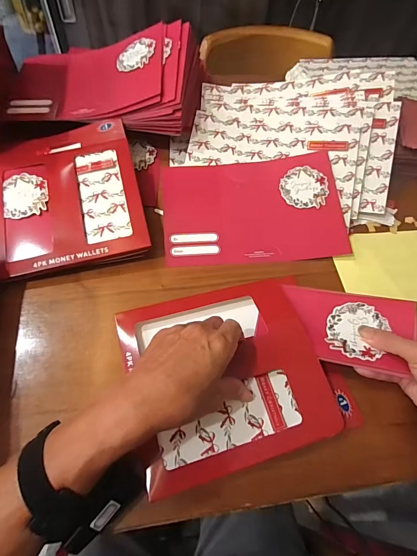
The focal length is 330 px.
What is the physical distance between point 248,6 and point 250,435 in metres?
1.278

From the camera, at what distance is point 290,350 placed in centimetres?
37.1

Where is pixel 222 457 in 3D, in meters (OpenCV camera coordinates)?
(0.013, 0.175, 0.324)

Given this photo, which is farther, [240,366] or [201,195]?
[201,195]

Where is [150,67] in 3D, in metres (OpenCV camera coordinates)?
(-0.087, -0.319, 0.503)

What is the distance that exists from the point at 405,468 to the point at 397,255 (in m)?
0.271

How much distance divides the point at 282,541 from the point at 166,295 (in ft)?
1.371

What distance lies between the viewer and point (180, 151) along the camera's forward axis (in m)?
0.554

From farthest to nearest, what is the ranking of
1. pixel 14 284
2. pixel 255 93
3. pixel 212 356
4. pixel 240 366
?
pixel 255 93 > pixel 14 284 > pixel 240 366 > pixel 212 356

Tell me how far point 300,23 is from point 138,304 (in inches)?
45.44

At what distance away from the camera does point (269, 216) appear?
1.586ft

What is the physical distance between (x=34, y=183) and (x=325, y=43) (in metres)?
0.842

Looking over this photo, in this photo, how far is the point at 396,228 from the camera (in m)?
0.501

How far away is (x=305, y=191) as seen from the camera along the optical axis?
1.612 feet

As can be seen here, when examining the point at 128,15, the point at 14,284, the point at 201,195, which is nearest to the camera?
the point at 14,284

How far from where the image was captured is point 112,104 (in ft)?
1.648

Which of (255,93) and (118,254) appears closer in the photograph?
(118,254)

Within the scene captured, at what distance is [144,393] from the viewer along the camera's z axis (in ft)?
0.870

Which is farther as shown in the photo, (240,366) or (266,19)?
(266,19)

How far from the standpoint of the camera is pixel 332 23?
115.9 cm

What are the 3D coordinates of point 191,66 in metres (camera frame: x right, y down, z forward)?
(-0.026, -0.328, 0.517)

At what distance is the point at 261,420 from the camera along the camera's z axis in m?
0.343

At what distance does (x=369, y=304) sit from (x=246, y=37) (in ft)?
2.630
